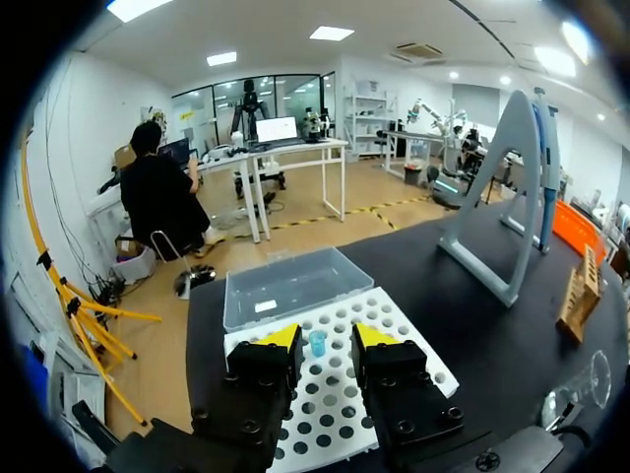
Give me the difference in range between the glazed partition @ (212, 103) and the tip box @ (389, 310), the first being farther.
It's 141.7 in farther away.

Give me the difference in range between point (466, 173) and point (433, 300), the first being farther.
It's 83.7 in farther away.

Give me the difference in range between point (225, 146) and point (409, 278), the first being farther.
It's 45.8 in farther away.

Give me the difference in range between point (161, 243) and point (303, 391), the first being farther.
It's 31.6 in farther away.

